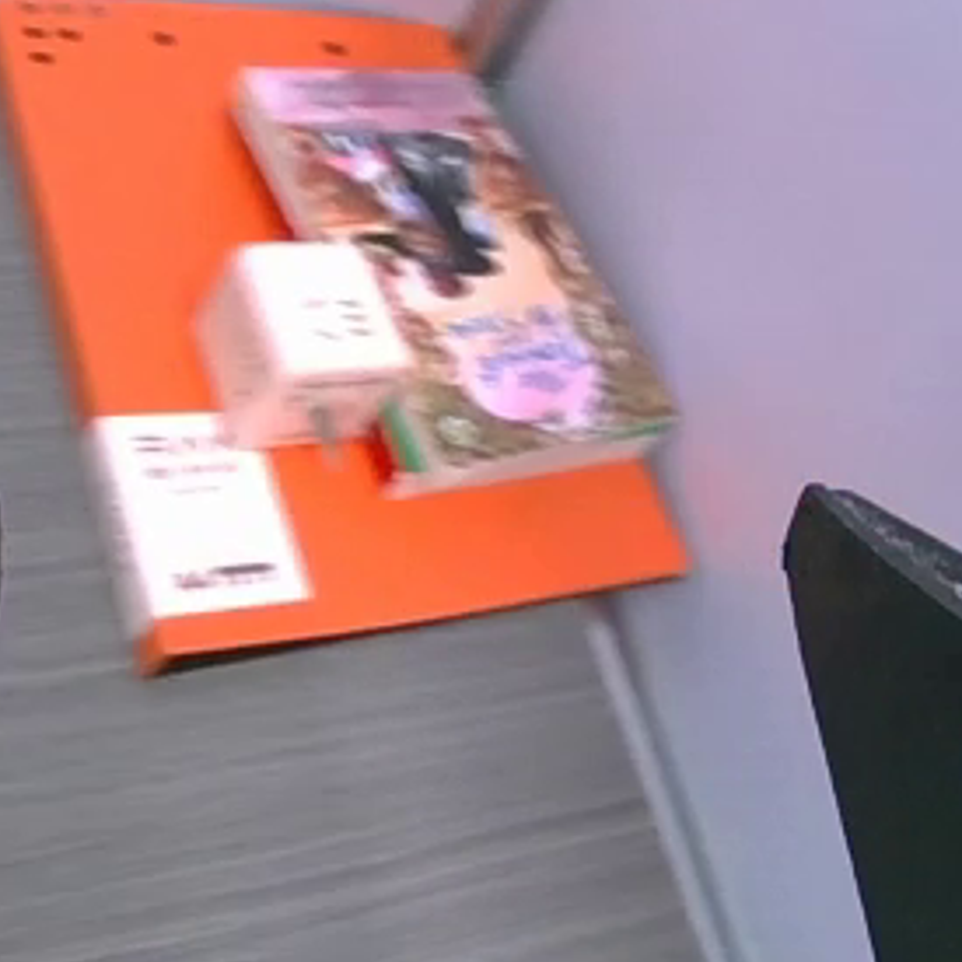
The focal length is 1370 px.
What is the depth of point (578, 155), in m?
0.650
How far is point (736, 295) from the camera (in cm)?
54.9
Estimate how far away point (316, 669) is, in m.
0.486
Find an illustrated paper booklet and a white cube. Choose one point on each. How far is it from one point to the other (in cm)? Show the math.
Illustrated paper booklet: at (400, 166), depth: about 59.4 cm
White cube: at (302, 341), depth: about 47.9 cm
Difference across the image: about 8.4 cm
Depth difference = 59.4 - 47.9 = 11.5 cm
Distance = sqrt(difference across the image^2 + depth difference^2) = sqrt(8.4^2 + 11.5^2) = 14.2 cm
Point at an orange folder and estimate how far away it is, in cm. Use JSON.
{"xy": [145, 194], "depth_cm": 56.2}
